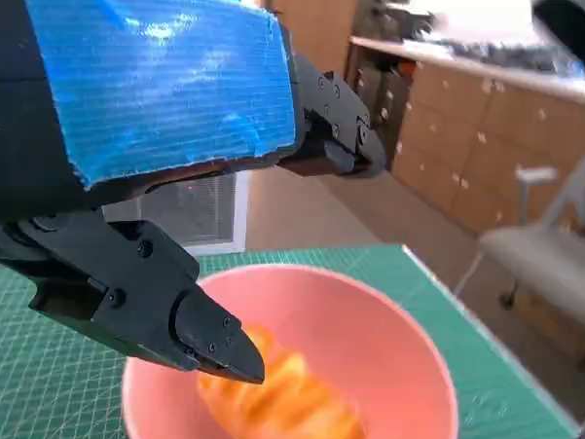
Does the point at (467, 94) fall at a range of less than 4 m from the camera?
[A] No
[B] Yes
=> B
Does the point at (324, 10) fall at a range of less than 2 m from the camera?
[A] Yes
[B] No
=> B
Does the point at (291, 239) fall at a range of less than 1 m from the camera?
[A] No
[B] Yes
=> A
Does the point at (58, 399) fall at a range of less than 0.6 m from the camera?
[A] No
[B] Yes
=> B
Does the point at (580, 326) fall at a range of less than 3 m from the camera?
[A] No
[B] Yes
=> B
